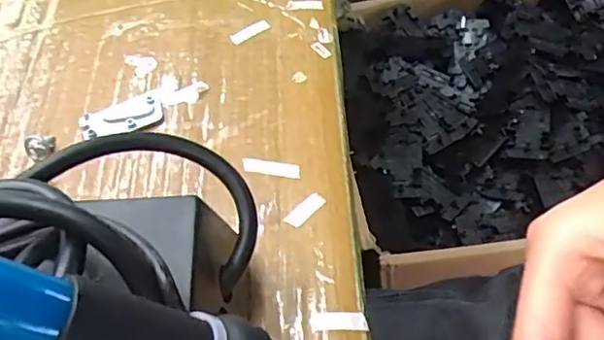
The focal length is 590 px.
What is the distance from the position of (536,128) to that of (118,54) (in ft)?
1.919

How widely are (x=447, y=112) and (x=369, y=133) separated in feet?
0.366

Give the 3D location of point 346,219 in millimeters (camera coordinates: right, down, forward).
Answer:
(17, 19, 224)

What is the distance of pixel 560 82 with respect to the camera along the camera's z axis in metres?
0.778

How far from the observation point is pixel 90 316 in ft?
0.338

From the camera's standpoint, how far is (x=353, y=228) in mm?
223

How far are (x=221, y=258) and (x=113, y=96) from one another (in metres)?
0.118

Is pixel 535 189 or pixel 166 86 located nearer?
pixel 166 86

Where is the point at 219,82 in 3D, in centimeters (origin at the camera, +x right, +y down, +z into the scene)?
(-3.7, -3.9, 26.4)

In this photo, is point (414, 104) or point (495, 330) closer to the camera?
point (495, 330)

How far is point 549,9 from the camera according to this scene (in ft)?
2.879

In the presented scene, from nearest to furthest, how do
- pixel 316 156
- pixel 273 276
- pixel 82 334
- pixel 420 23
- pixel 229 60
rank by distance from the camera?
pixel 82 334 < pixel 273 276 < pixel 316 156 < pixel 229 60 < pixel 420 23

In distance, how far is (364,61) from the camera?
0.878 m

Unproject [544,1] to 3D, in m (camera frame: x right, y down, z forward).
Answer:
(0.365, -0.254, 0.889)

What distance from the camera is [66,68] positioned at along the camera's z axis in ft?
0.895

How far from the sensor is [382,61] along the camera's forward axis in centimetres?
86.3

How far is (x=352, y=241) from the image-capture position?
21.8 centimetres

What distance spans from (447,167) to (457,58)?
18.8cm

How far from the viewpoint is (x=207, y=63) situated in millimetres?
271

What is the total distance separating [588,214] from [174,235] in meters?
0.141

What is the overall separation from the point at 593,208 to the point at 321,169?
10.0cm

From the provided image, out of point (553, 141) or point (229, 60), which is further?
point (553, 141)

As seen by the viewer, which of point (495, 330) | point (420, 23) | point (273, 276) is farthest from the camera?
point (420, 23)
